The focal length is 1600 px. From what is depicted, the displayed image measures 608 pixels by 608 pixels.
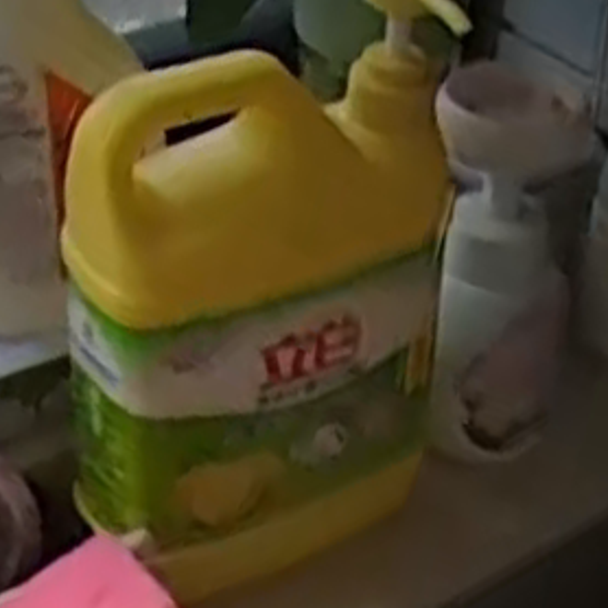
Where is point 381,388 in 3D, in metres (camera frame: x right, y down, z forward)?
(0.031, 0.033, 0.634)

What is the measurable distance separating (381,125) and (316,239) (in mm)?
51

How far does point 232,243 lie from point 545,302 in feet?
0.66

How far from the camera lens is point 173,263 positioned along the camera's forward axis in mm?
561

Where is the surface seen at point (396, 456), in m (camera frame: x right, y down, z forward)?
(0.038, 0.062, 0.668)

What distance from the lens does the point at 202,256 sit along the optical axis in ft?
1.85

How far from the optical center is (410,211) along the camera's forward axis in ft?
1.97

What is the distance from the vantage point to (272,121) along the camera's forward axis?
0.56 metres

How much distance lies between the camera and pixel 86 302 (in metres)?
0.58

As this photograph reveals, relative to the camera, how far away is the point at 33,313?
0.66 meters

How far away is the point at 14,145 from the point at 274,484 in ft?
0.54

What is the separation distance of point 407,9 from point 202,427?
17.1cm

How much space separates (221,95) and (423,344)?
0.449ft

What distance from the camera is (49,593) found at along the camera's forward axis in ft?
1.91

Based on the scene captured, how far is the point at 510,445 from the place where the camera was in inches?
28.76

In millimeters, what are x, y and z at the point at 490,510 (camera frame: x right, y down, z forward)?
(81, 89, 701)

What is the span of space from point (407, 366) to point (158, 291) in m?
0.12

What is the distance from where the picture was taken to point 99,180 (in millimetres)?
545
